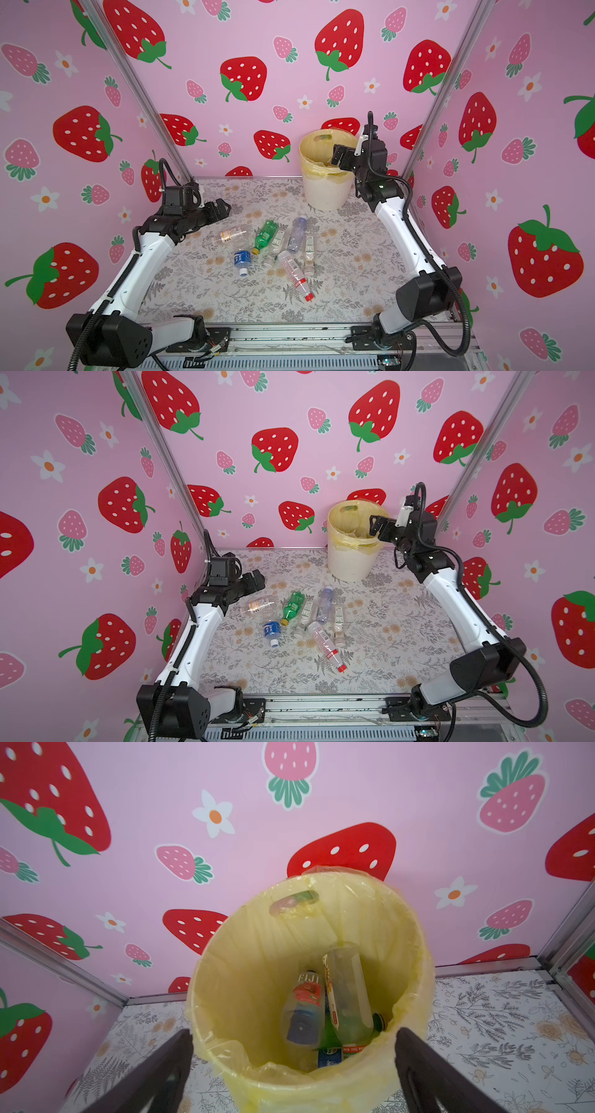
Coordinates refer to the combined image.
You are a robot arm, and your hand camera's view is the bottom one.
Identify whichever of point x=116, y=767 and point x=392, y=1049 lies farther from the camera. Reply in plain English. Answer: Point x=116, y=767 is deeper.
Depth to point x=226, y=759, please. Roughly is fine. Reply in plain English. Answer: Somewhere near 264 mm.
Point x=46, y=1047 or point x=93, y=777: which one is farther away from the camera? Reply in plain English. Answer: Point x=46, y=1047 is farther.
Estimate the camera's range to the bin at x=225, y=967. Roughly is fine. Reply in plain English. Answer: Estimated at 307 mm.
